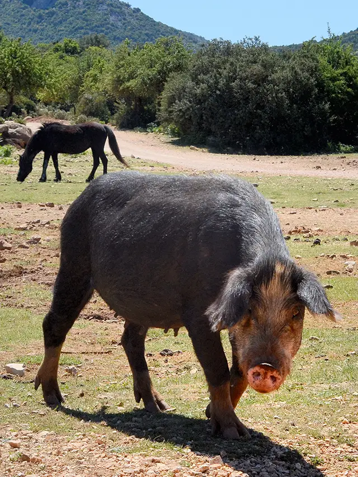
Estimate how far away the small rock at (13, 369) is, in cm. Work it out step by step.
Edge pixels: (5, 368), (25, 370)
Real size ≈ 19.5 cm
Size in the image = √((25 − 5)² + (370 − 368)²) = 20 px
Focal length ≈ 690 px
Distance = focal length × real size ÷ size in the image = 690 × 19.5 ÷ 20 = 672.8 cm
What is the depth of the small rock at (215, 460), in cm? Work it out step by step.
Edge pixels: (208, 461), (222, 461)
Real size ≈ 8.6 cm
Size in the image = 222 − 208 = 14 px
Distance = focal length × real size ÷ size in the image = 690 × 8.6 ÷ 14 = 423.9 cm
